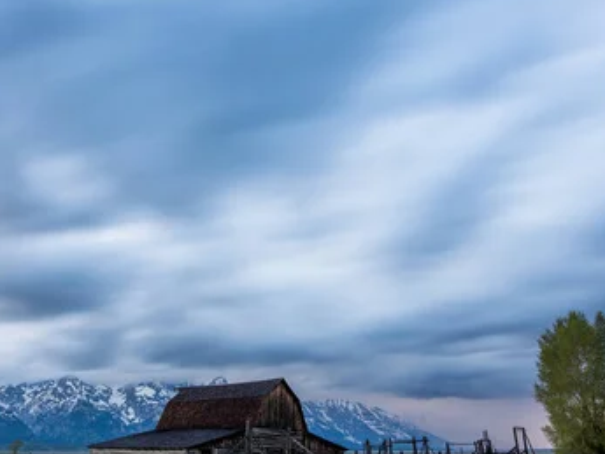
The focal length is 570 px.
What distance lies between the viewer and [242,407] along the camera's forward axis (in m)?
47.5

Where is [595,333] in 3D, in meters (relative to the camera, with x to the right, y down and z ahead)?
(28.86, 10.85, 58.70)

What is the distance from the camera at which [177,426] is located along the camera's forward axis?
168ft

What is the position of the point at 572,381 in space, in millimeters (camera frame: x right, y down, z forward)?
(26481, 15468, 58050)

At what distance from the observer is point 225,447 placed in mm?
41113

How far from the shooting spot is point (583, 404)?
5770 cm

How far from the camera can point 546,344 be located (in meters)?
61.7

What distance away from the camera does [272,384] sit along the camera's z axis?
49.6 metres

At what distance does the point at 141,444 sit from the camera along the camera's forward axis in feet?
138

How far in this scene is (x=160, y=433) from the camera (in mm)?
49051

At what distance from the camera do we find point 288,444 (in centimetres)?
3147

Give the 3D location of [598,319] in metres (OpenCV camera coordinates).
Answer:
(29.83, 9.67, 60.04)

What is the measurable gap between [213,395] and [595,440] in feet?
122
